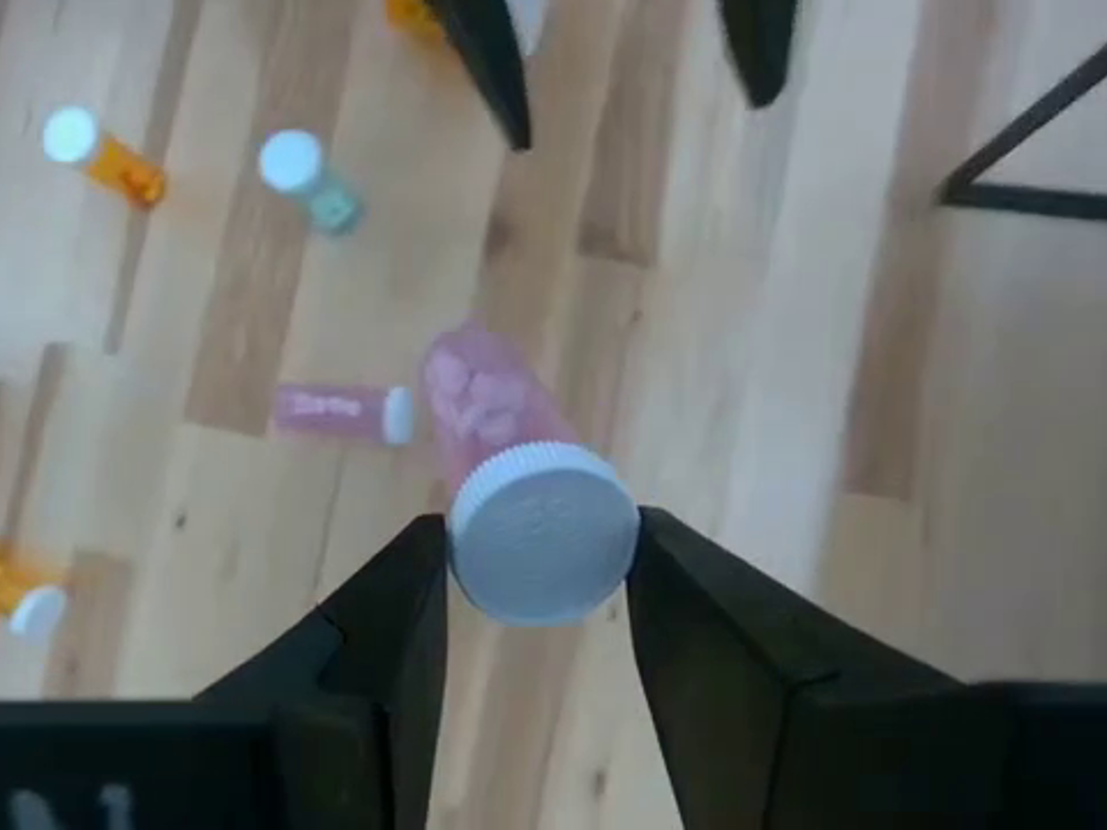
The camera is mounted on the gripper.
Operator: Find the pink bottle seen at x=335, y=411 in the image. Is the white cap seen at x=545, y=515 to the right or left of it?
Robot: Right
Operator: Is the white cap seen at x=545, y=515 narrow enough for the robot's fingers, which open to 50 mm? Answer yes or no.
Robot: Yes
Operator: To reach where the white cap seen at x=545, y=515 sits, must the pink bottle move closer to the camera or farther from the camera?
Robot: Closer
